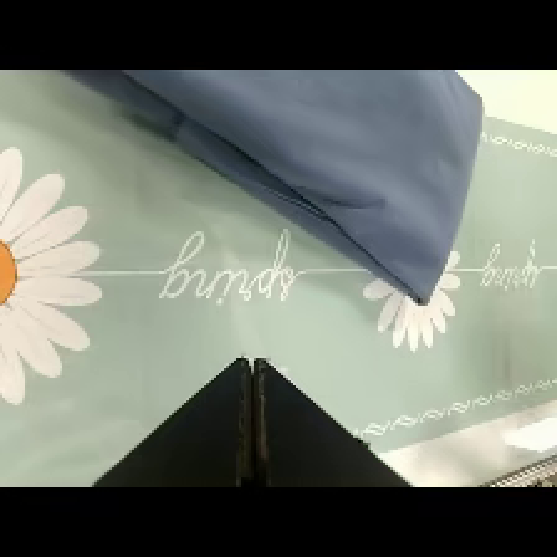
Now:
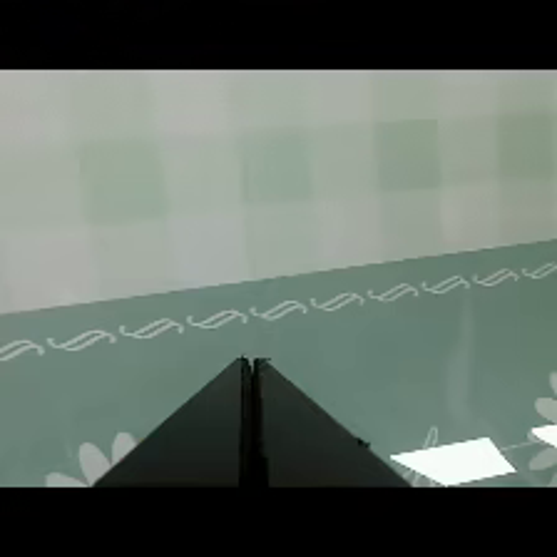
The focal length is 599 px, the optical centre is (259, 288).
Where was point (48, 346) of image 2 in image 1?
out of view
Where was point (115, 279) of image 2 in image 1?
out of view
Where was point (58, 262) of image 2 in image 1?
out of view
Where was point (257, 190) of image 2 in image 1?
out of view
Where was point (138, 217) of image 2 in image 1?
out of view
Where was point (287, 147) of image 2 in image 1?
out of view
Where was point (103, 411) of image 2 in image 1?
out of view
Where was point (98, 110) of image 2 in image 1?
out of view
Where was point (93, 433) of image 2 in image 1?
out of view
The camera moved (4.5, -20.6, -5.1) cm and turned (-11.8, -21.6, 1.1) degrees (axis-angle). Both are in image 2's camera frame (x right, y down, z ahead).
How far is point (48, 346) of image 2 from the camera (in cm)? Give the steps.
Match in image 1: out of view, so can't triangulate
Depth ≈ 30.6 cm
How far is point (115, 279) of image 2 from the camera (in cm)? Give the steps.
Match in image 1: out of view, so can't triangulate
Depth ≈ 31.1 cm
